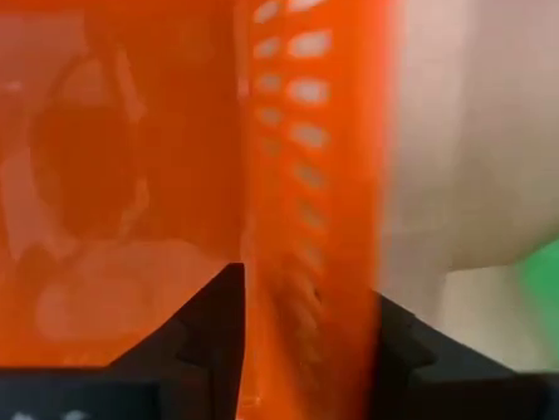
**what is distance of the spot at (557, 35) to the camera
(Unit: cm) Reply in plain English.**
The spot at (557, 35) sits 10.6 cm from the camera.

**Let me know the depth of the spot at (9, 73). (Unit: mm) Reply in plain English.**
The distance from the camera to the spot at (9, 73) is 102 mm.

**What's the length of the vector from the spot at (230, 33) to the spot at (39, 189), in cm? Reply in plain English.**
The spot at (39, 189) lies at a distance from the spot at (230, 33) of about 7.0 cm.

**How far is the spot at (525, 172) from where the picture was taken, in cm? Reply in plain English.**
The spot at (525, 172) appears at a camera distance of 11.8 cm.

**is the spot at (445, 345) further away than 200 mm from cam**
no

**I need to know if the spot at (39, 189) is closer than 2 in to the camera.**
no

